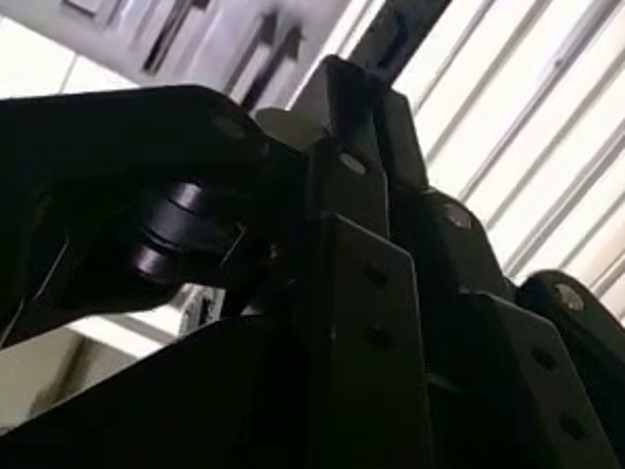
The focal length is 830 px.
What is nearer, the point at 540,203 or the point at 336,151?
the point at 336,151

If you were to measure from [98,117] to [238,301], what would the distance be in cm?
3.1

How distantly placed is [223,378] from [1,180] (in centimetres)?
3.0

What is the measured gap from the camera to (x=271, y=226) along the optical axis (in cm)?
11.3

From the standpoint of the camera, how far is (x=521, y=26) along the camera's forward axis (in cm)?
29.6

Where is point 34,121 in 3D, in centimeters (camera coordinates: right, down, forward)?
(-3.2, -1.3, 9.3)

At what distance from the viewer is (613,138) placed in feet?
1.054

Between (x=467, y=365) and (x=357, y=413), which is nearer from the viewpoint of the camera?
(x=357, y=413)

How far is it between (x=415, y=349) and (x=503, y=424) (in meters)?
0.011

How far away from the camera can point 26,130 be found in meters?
0.092

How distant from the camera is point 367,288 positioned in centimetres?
9.0

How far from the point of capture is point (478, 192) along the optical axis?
0.338 m

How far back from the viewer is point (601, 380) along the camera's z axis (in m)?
0.106

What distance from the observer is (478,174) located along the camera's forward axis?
0.333 meters

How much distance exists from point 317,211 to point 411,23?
0.057 meters

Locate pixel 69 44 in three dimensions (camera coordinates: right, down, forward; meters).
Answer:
(-0.090, -0.070, 0.299)

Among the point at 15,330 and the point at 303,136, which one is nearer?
the point at 15,330

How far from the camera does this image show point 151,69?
0.279 metres

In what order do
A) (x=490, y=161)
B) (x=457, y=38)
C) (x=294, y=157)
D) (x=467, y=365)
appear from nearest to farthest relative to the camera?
1. (x=467, y=365)
2. (x=294, y=157)
3. (x=457, y=38)
4. (x=490, y=161)

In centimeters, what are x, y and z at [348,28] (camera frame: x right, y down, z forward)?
(1.3, -7.6, 29.7)

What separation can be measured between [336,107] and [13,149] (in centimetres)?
6.2

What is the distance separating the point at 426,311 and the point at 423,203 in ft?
0.069

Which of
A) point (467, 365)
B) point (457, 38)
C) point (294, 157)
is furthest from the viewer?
point (457, 38)
